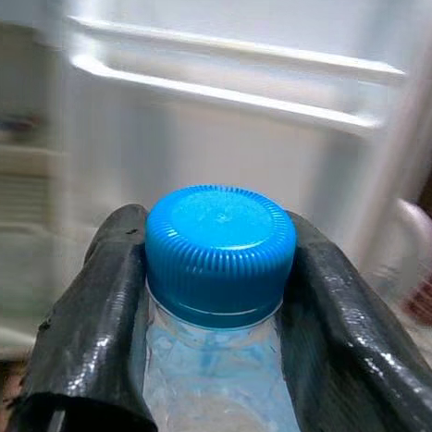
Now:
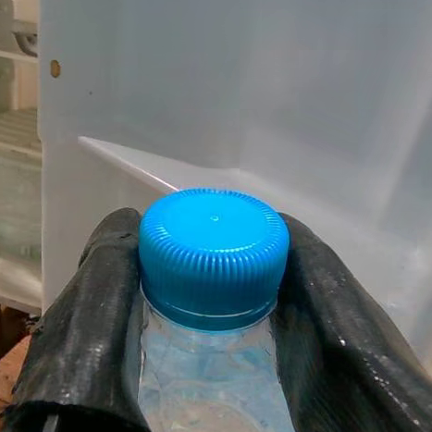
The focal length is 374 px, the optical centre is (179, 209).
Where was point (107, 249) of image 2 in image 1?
on the gripper
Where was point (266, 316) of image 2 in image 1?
on the gripper
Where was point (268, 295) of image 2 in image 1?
on the gripper
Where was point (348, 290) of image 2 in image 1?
on the gripper
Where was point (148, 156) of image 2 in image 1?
hidden
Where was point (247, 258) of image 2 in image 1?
moved
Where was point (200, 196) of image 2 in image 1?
moved
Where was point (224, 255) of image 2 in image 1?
moved
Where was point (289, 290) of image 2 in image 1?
on the gripper
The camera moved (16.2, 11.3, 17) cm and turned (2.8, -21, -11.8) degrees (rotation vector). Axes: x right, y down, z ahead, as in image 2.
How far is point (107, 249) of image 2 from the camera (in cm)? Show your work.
Match in image 1: it moves with the camera, so can't triangulate
Estimated depth ~ 7.2 cm
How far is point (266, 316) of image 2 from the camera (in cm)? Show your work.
Match in image 1: it moves with the camera, so can't triangulate
Estimated depth ~ 7.4 cm
